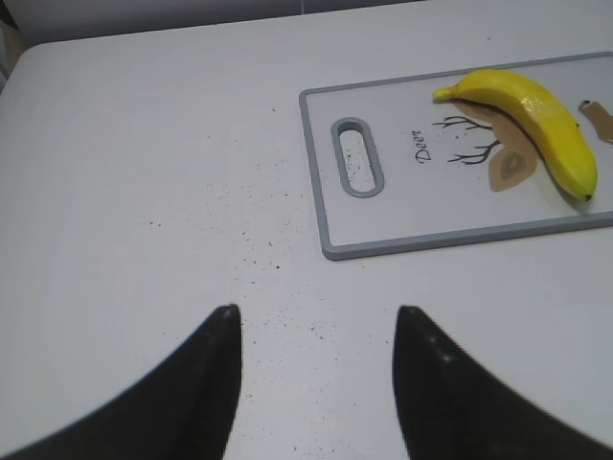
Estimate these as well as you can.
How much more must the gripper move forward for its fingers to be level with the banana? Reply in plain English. Around 339 millimetres to go.
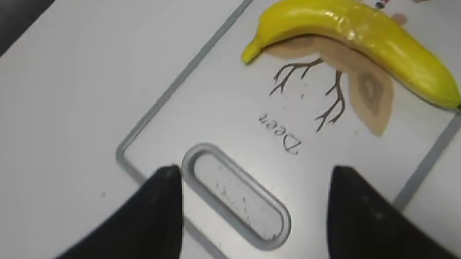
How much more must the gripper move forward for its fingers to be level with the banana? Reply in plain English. Around 270 millimetres to go.
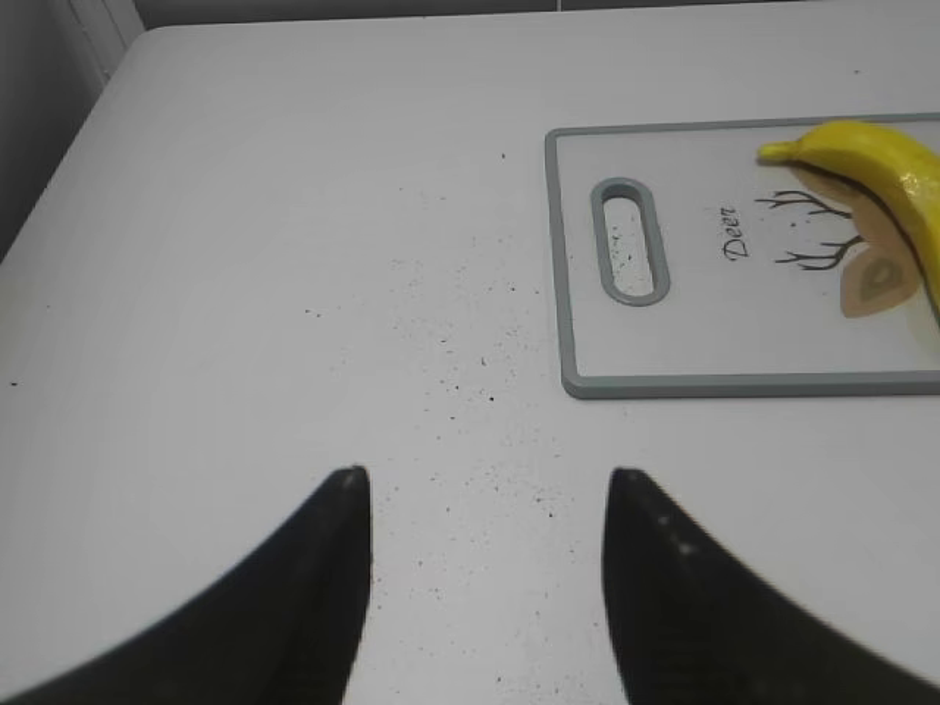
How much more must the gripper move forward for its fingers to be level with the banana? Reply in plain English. Around 364 millimetres to go.
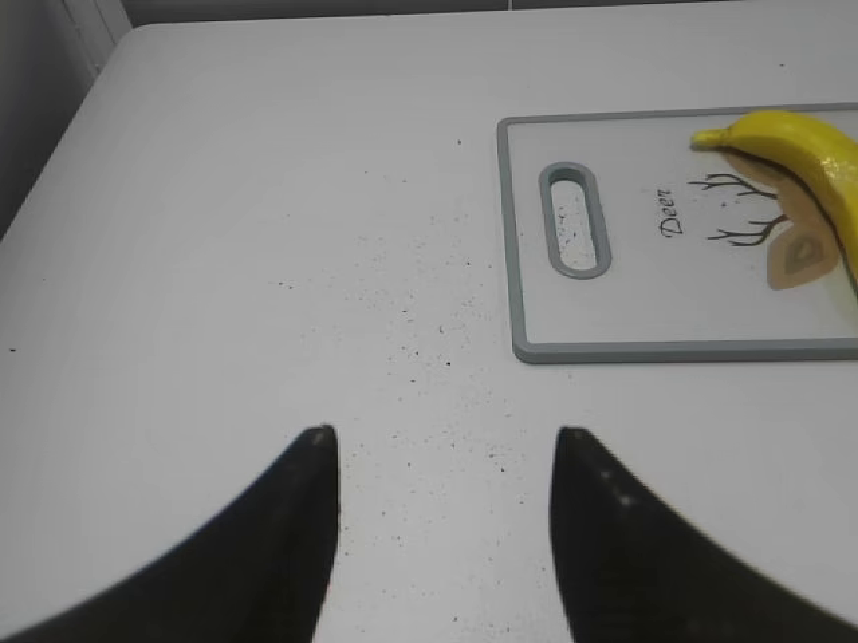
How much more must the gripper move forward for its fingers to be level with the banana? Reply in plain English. Around 364 millimetres to go.
